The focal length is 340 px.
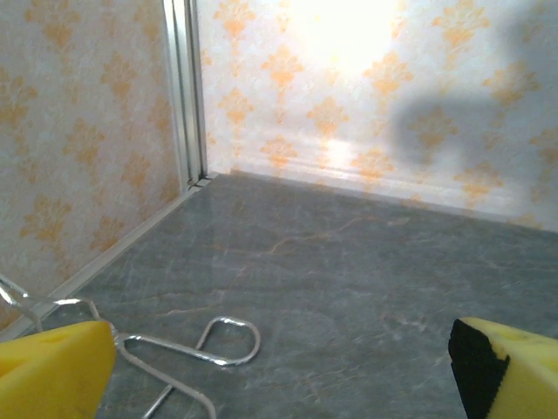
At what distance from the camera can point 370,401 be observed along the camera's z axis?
227 millimetres

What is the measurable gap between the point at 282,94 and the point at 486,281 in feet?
1.15

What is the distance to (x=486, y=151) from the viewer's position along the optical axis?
0.44 metres

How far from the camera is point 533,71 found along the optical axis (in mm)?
391

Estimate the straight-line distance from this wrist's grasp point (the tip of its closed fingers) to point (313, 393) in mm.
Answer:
166

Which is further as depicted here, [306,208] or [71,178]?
[306,208]

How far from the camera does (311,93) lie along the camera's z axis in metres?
0.48

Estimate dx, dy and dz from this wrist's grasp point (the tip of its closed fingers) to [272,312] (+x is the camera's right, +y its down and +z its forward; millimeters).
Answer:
(-3, 53, 201)

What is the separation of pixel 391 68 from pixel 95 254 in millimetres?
441

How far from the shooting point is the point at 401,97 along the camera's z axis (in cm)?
44.9

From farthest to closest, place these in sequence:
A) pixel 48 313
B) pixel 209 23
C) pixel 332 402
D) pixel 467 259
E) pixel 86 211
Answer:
pixel 209 23 → pixel 86 211 → pixel 467 259 → pixel 48 313 → pixel 332 402

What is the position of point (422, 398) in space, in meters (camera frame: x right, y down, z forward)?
(0.100, 0.127, 0.230)

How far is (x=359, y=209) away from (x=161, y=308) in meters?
0.28

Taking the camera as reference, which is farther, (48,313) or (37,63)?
(37,63)

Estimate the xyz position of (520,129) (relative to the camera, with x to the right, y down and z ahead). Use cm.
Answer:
(30.4, -10.0, 42.0)

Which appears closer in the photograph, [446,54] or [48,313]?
[48,313]

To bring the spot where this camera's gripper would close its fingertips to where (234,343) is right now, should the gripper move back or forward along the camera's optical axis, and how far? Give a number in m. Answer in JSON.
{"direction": "forward", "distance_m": 0.171}

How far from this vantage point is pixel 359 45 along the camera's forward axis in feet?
1.44

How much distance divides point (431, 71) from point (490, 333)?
42.8 cm

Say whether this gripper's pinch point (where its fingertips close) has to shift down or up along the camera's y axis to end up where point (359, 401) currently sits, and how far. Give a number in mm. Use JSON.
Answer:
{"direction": "down", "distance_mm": 92}

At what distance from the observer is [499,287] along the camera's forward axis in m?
0.33

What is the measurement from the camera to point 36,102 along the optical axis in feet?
1.05

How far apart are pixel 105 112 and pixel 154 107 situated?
3.57 inches

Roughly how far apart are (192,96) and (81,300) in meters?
0.34

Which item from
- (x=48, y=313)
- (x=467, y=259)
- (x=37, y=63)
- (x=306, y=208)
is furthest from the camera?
(x=306, y=208)

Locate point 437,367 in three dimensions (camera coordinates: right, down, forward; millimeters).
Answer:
(120, 116, 251)

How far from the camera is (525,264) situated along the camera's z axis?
36.2cm
